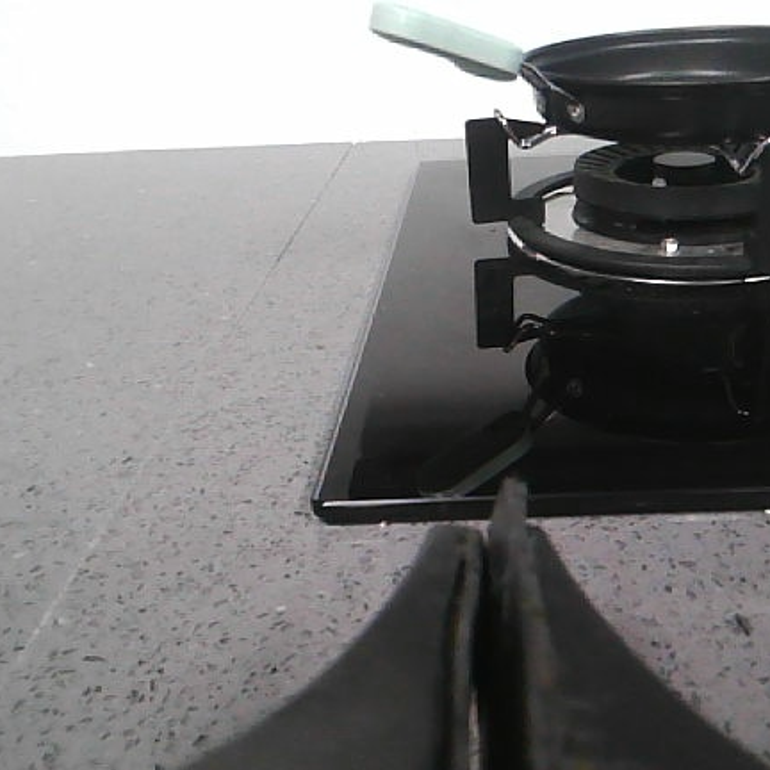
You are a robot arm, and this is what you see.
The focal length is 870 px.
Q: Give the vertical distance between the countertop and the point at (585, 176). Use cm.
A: 3.9 centimeters.
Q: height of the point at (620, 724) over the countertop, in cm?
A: 9.0 centimeters.
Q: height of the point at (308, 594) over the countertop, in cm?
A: 0.0 centimeters.
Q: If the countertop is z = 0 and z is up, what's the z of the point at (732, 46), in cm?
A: 8.3 centimeters.
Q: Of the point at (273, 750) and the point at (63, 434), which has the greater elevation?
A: The point at (273, 750).
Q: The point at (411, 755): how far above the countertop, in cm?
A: 9.3 centimeters.
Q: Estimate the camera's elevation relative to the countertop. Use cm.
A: 14.7 centimeters.
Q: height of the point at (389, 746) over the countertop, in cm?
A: 9.3 centimeters.
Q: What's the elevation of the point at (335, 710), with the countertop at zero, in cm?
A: 9.0 centimeters.
